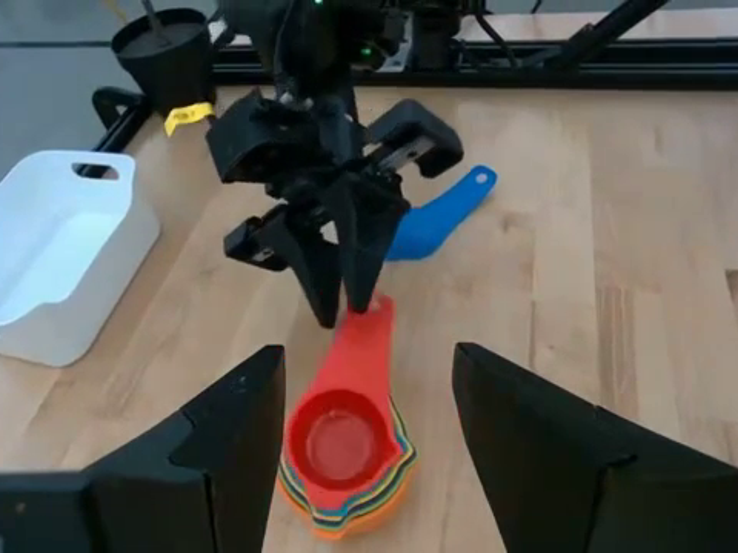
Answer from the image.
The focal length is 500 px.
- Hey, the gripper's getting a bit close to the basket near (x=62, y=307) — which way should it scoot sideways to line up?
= left
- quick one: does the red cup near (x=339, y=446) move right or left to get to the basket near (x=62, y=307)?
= left
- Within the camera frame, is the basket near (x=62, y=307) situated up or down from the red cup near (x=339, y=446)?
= up
